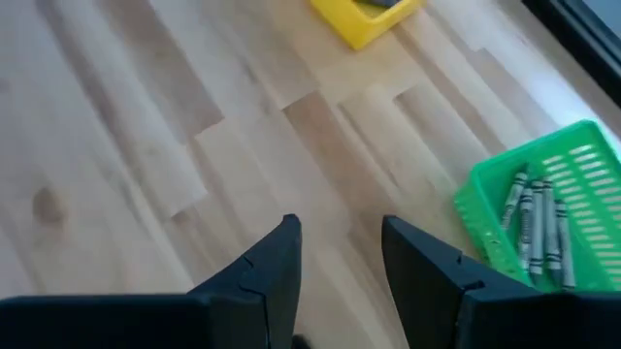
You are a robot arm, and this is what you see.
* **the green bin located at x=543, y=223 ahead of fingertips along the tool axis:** 5.3 in
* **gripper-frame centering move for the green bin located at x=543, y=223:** Right 7.0 in, down 2.9 in
